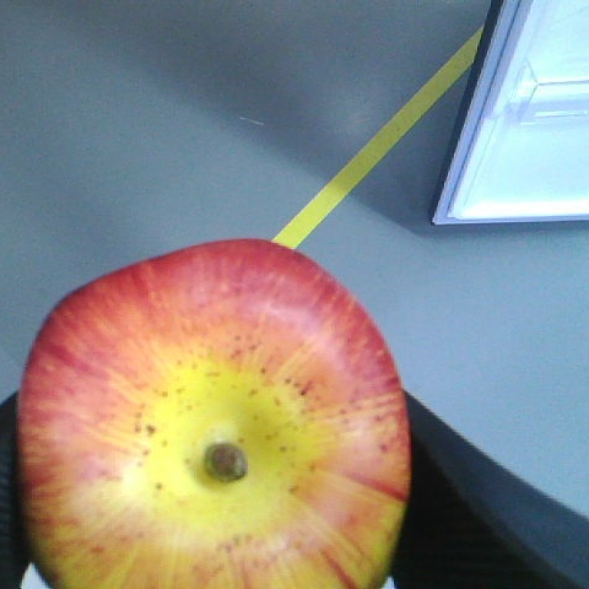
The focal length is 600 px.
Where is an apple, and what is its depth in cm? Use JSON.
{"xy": [214, 435], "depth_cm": 9.9}
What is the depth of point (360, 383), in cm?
10.1
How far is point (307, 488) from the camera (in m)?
0.095
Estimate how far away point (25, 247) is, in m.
1.451
